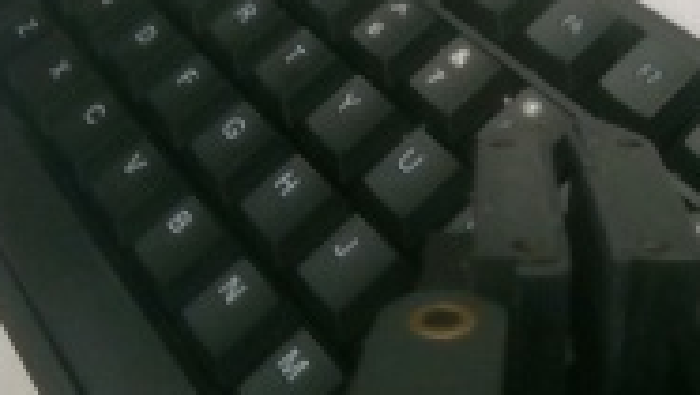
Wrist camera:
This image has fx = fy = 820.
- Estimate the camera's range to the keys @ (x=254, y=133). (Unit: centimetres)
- approx. 16.1 cm
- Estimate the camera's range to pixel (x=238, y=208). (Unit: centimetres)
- approx. 15.5 cm
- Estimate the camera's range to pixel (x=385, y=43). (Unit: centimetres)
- approx. 16.0 cm
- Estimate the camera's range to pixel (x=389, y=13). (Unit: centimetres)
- approx. 16.3 cm
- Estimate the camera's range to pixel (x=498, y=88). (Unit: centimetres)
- approx. 14.8 cm
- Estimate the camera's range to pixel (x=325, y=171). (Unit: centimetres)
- approx. 15.7 cm
